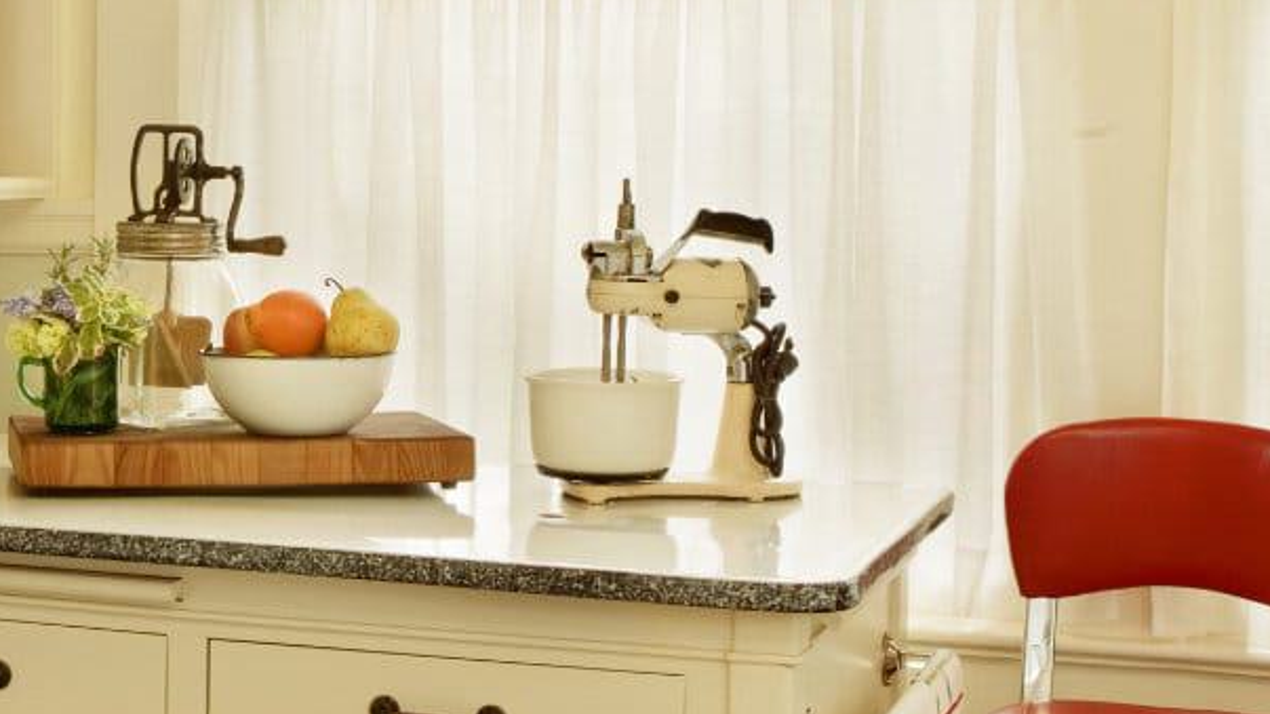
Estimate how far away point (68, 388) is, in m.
2.89
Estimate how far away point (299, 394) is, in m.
2.85
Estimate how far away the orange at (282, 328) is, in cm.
286.7
